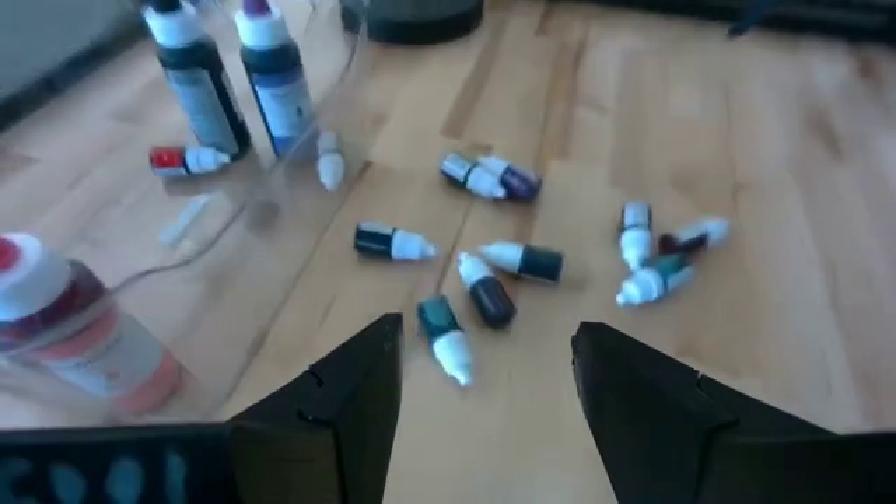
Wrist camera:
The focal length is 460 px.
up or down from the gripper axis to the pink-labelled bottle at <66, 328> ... down
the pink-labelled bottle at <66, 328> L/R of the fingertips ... left
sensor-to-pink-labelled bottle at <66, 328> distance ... 16.1 cm
